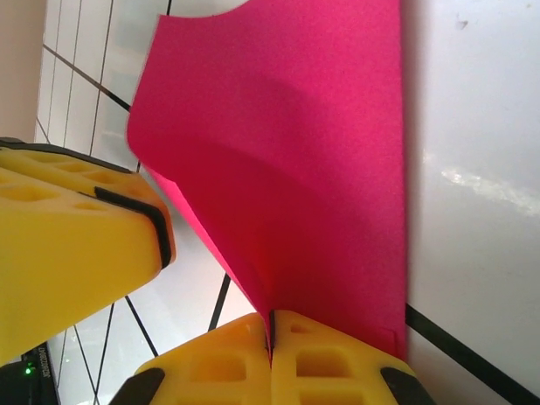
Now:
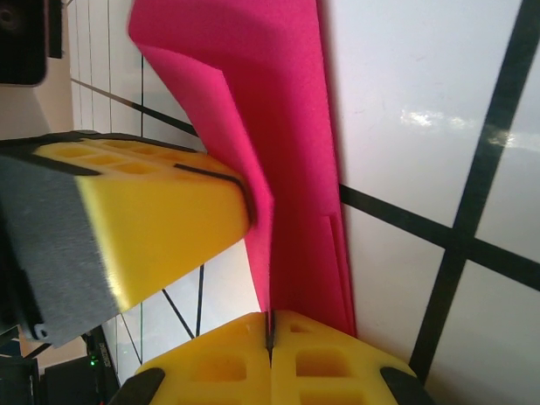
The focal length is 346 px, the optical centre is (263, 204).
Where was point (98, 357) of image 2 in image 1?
[35, 364]
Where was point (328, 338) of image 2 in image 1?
on the gripper
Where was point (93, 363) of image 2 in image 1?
[28, 371]
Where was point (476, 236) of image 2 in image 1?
out of view
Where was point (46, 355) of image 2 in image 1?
out of view
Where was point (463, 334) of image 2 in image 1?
out of view
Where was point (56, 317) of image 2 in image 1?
out of view
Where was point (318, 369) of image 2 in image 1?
on the gripper
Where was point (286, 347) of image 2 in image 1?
on the gripper
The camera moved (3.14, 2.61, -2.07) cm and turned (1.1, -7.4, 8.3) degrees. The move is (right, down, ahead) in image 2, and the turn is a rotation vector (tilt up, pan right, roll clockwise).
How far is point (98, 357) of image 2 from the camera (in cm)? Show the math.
Same point in image 1: (35, 364)
Lens distortion: small
Corrected for the turn = (35, 364) rotated by (-1.1, 7.4, -8.3) degrees = (116, 387)
Parallax in y = 387 - 357 = 30 px
Pixels from centre = 387 - 204 = 183 px
Depth = (focal length * move down - pixels from centre * move ahead) / parallax = (346 * 2.61 - 183 * (-2.07)) / 30 = (903.06 - (-378.81)) / 30 = 1281.87 / 30 = 42.7 cm
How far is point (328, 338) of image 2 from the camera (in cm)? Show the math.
Same point in image 1: it moves with the camera, so can't triangulate
Estimated depth ~ 7.3 cm
